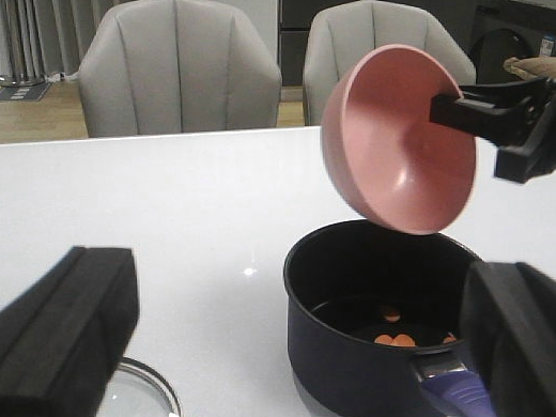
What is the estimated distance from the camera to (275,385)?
0.438 m

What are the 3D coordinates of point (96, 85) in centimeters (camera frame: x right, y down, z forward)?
(-41.5, -28.4, 121.1)

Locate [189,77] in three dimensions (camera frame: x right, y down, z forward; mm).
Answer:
(-228, -339, 1349)

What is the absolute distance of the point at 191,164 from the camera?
31.97 inches

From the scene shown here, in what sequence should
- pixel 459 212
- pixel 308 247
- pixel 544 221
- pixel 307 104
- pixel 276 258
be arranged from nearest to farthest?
pixel 459 212, pixel 308 247, pixel 276 258, pixel 544 221, pixel 307 104

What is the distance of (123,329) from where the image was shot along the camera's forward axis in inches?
4.04

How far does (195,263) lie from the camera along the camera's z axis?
585 mm

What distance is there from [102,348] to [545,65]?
1.944 m

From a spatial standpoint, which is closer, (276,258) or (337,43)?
(276,258)

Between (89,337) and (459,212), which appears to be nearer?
(89,337)

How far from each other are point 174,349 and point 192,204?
0.861ft

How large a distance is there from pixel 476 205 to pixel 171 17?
0.958 m

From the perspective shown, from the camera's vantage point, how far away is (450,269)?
18.07 inches

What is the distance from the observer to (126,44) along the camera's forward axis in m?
1.271

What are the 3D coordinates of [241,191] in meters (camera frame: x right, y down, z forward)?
(-0.051, -0.023, 0.734)

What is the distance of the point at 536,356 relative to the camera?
0.266 ft

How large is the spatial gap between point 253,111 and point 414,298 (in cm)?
91.3

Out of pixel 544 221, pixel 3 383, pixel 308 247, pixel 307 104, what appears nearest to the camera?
pixel 3 383

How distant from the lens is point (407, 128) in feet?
1.340

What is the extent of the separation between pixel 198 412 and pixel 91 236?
0.293 metres

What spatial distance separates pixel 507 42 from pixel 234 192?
182.7 centimetres

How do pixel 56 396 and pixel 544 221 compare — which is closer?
pixel 56 396

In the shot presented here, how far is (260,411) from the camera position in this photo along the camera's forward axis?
41.7 cm
